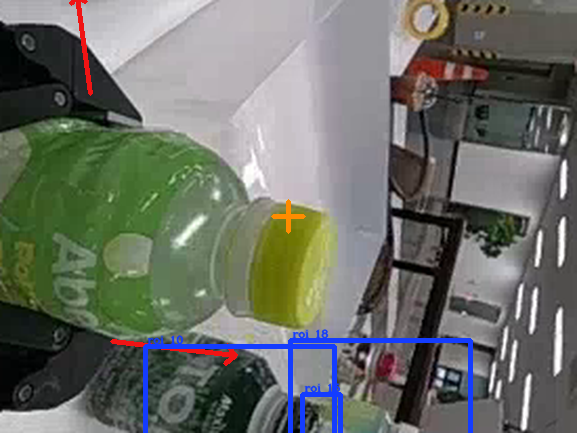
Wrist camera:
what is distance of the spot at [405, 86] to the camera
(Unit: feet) 3.5 ft.
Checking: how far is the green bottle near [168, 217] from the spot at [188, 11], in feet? 0.7 ft.
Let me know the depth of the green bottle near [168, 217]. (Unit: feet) 0.5 ft.
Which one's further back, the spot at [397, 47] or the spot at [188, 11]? The spot at [397, 47].
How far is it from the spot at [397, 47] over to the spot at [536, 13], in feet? 23.1 ft.
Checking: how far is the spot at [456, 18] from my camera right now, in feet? 23.9 ft.
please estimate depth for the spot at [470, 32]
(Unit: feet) 24.0 ft.
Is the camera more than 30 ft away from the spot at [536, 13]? No.
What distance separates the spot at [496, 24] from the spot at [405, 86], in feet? 24.0 ft.
